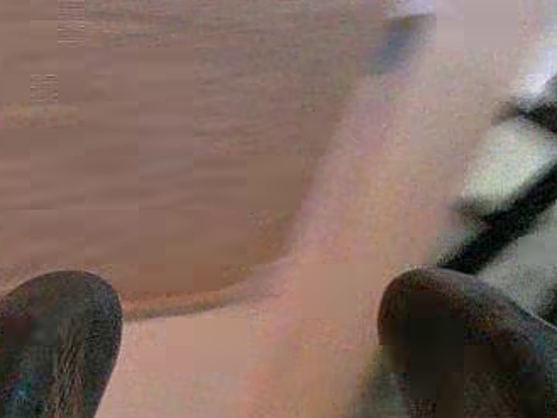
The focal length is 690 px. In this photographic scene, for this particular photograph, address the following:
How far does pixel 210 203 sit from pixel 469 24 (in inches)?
6.19

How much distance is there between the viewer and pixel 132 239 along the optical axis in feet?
1.01

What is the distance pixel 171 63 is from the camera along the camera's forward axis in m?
0.26

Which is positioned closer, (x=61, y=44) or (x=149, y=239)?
(x=61, y=44)

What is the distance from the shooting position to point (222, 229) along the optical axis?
0.34 meters

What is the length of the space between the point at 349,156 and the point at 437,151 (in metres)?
0.08

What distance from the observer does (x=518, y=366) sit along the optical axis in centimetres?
7.4

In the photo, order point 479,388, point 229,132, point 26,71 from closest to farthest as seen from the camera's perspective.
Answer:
point 479,388 → point 26,71 → point 229,132

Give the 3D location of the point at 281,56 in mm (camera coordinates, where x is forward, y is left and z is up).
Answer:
(287, -1, 62)

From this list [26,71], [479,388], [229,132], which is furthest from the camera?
[229,132]

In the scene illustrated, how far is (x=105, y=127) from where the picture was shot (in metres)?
0.26

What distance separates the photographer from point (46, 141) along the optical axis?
0.25m

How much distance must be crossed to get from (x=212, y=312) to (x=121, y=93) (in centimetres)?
17.6

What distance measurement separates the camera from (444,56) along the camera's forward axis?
0.36 m

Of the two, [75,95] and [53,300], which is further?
[75,95]

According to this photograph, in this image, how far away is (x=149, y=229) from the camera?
311mm

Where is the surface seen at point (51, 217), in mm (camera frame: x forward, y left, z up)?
(272, 92, -3)

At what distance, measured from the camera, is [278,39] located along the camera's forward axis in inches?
11.01

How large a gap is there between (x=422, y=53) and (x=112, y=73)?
16.7cm

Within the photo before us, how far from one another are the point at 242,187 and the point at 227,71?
70mm

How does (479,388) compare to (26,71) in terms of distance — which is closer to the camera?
(479,388)

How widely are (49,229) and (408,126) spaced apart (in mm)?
202

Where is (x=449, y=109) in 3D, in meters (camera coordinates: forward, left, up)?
(0.397, -0.093, 0.055)
